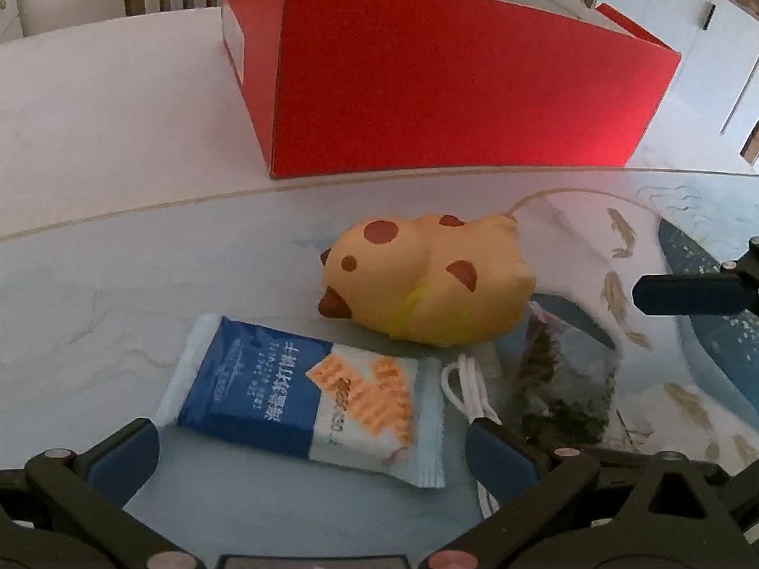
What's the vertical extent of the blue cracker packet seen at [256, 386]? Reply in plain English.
As it sits, the blue cracker packet seen at [256, 386] is 1.6cm tall.
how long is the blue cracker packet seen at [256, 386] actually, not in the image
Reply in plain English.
End to end, the blue cracker packet seen at [256, 386] spans about 9.6cm.
